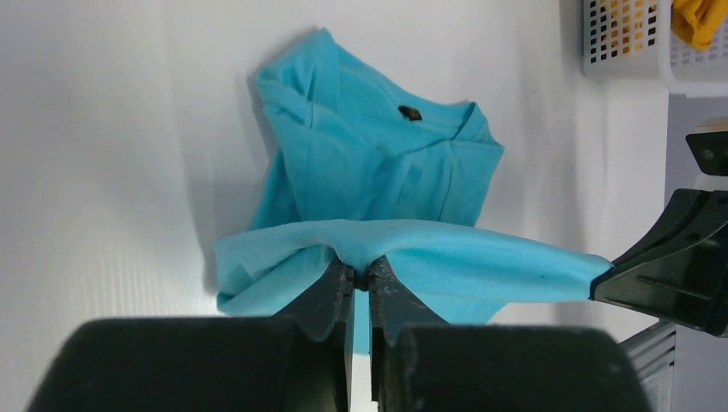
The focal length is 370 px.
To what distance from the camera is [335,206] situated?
1.006ft

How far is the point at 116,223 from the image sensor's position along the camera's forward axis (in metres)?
0.24

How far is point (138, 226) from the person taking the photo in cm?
24.3

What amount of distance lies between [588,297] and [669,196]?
0.48 m

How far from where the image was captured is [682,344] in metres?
0.66

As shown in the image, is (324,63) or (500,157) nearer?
(324,63)

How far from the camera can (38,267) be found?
220 mm

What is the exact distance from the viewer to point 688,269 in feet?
0.85

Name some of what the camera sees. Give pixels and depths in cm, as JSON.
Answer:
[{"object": "shirt", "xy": [378, 164], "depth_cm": 32.5}]

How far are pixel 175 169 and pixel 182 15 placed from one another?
0.337 feet

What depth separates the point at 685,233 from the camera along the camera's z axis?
26.3 cm

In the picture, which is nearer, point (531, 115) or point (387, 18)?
point (387, 18)

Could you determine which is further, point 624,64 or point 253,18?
point 624,64

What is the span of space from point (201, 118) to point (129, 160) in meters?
0.05

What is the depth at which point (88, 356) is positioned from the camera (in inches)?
1.26

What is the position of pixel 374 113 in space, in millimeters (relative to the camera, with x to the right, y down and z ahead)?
(8, -83, 317)

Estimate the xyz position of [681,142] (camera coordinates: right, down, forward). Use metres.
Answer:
(0.522, -0.112, 0.604)

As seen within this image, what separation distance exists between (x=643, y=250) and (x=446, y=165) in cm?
17.2
